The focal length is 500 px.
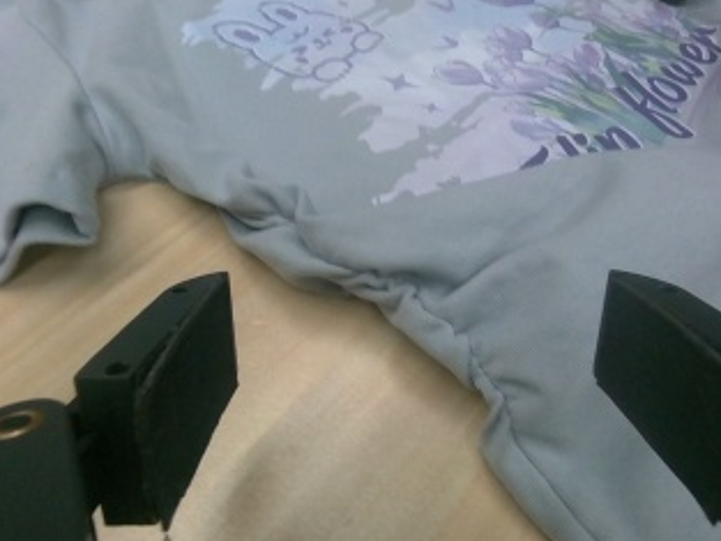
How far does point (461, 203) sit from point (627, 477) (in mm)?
84

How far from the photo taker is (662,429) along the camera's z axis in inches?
3.05

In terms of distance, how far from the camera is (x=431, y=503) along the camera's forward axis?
0.386ft

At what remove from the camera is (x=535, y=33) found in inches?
10.08

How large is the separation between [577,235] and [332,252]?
75 mm

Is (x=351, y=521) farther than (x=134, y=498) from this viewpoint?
Yes

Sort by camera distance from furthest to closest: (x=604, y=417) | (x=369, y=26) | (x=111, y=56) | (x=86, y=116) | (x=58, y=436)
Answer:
(x=369, y=26) → (x=111, y=56) → (x=86, y=116) → (x=604, y=417) → (x=58, y=436)

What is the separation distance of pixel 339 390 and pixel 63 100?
0.14 meters

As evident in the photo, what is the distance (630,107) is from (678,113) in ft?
0.07

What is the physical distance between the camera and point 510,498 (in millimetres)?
119

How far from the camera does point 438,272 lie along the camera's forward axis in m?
0.13

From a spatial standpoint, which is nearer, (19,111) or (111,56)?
(19,111)

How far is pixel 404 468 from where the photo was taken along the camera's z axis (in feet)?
0.40

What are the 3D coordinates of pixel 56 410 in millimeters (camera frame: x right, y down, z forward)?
(-38, 18, 62)

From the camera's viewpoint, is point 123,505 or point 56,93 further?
point 56,93

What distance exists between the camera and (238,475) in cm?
12.0

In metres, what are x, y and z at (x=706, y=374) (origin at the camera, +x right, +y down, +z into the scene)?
(0.048, 0.014, 0.068)

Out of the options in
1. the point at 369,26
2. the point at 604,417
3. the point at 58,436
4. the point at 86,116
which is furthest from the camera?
the point at 369,26

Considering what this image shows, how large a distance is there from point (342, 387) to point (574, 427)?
58 mm

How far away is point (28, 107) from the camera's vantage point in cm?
18.6

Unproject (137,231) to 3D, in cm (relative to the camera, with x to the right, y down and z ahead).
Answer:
(-7.4, -1.3, 16.4)

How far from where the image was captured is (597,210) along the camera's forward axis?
16.3 cm

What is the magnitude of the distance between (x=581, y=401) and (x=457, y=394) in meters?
0.03
